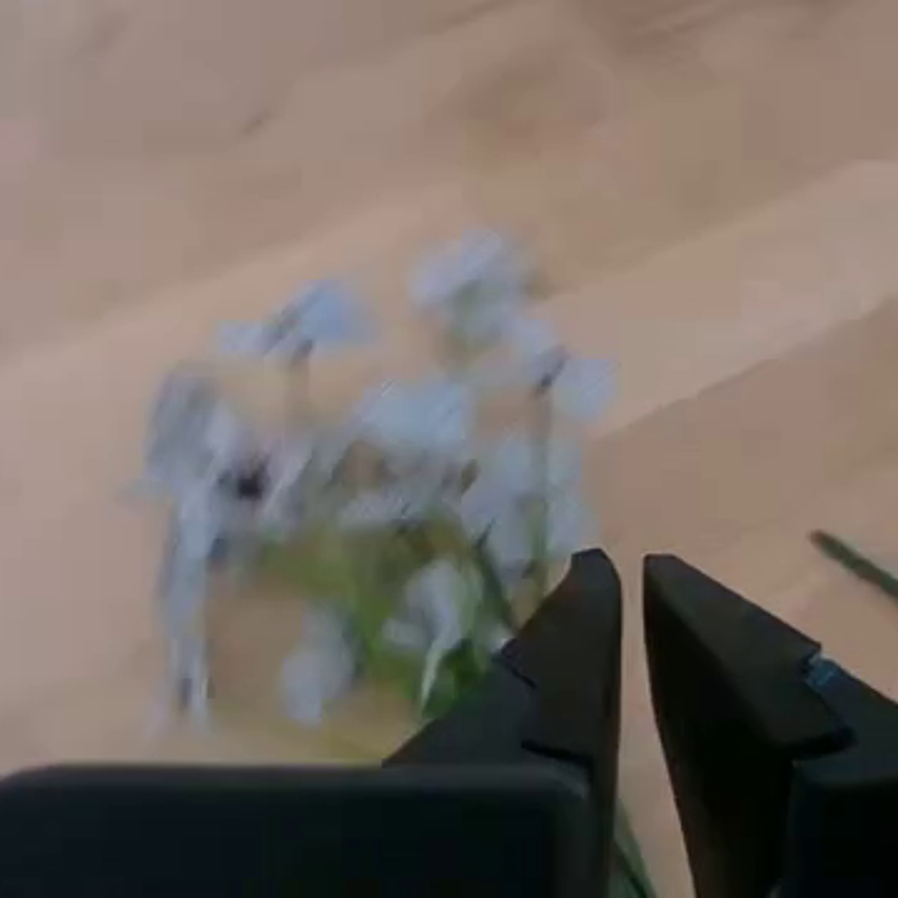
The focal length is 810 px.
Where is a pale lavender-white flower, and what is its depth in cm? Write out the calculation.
Location: (323, 323)
Opposite edges: (218, 343), (363, 307)
Size in the image = √((363 − 218)² + (343 − 307)²) = 149 px
Physical size ≈ 4.5 cm
Distance = focal length × physical size ÷ size in the image = 810 × 4.5 ÷ 149 = 24.5 cm
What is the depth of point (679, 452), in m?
0.26
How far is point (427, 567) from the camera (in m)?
0.25
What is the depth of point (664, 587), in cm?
9.1
